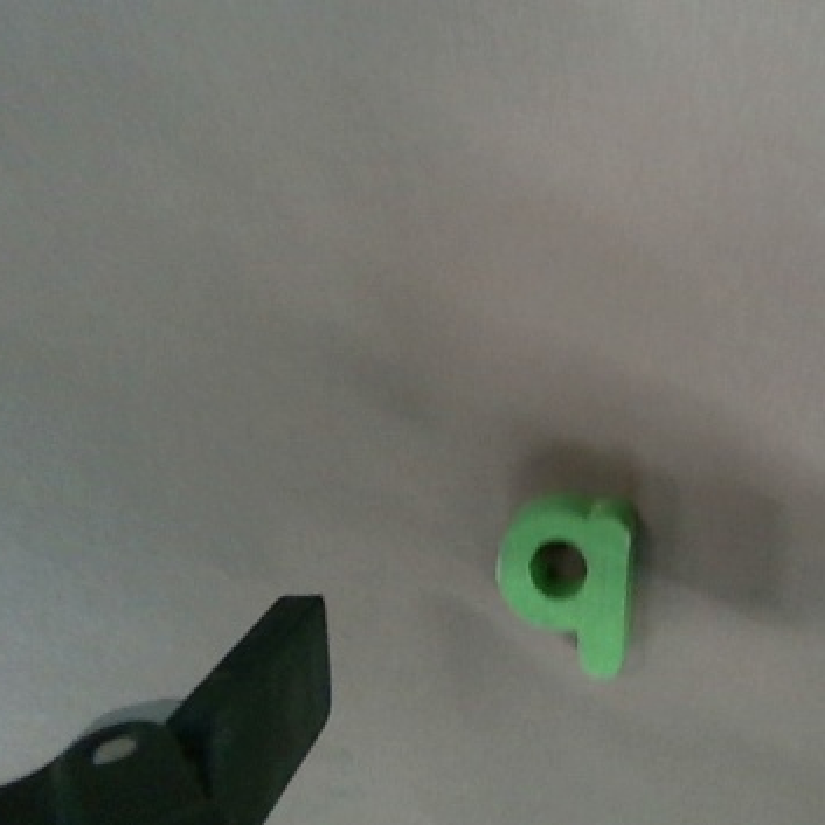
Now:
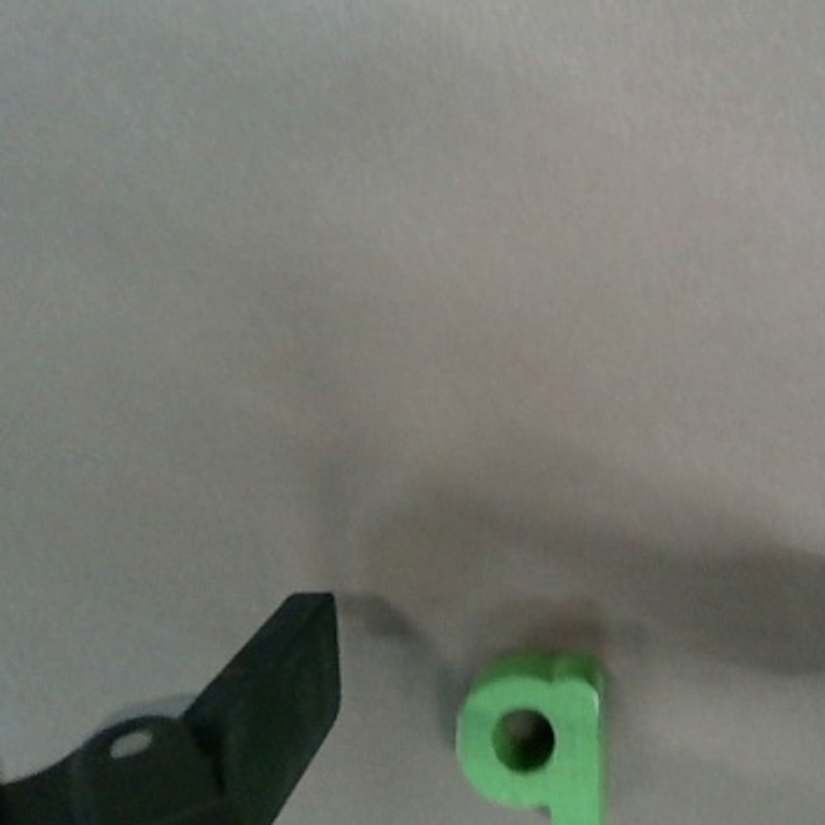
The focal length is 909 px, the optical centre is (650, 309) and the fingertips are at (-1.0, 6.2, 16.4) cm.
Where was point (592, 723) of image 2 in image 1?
[622, 561]
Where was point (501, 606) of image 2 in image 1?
[545, 447]
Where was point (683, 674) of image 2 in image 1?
[711, 538]
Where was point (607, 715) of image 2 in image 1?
[637, 556]
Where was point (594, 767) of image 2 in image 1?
[621, 602]
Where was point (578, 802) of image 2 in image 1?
[604, 632]
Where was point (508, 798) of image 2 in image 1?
[540, 621]
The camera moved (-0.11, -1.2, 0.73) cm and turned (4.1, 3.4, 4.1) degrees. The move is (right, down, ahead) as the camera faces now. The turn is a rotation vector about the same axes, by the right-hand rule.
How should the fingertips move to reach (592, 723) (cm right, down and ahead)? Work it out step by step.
Same point in image 1: (622, 561)
Lens distortion: small
Corrected for the turn = (622, 561) rotated by (-4.1, -3.4, -4.1) degrees = (588, 637)
Shift in y = 637 - 723 = -86 px
Pixels from centre = 637 - 309 = 328 px
Depth = (focal length * move down - pixels from centre * move ahead) / shift = (909 * (-1.2) - 328 * 0.73) / (-86) = (-1090.8 - 239.44) / (-86) = -1330.24 / (-86) = 15.5 cm
Right of the camera = (x - centre x) * depth / focal length = (592 - 650) * 15.5 / 909 = -1.0 cm
Down from the camera = (y - centre y) * depth / focal length = (723 - 309) * 15.5 / 909 = 7.1 cm
Offset = (right, down, depth) - fingertips = (-1.0, 7.1, 15.5) - (-1.0, 6.2, 16.4) = (0.0, 0.9, -0.9) cm
Would the fingertips close on that exact spot? yes
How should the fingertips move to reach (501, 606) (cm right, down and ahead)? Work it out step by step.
Same point in image 1: (545, 447)
Lens distortion: small
Corrected for the turn = (545, 447) rotated by (-4.1, -3.4, -4.1) degrees = (501, 525)
Shift in y = 525 - 606 = -81 px
Pixels from centre = 525 - 309 = 216 px
Depth = (focal length * move down - pixels from centre * move ahead) / shift = (909 * (-1.2) - 216 * 0.73) / (-81) = (-1090.8 - 157.68) / (-81) = -1248.48 / (-81) = 15.4 cm
Right of the camera = (x - centre x) * depth / focal length = (501 - 650) * 15.4 / 909 = -2.5 cm
Down from the camera = (y - centre y) * depth / focal length = (606 - 309) * 15.4 / 909 = 5.0 cm
Offset = (right, down, depth) - fingertips = (-2.5, 5.0, 15.4) - (-1.0, 6.2, 16.4) = (-1.5, -1.2, -1.0) cm
Would the fingertips close on that exact spot? maybe
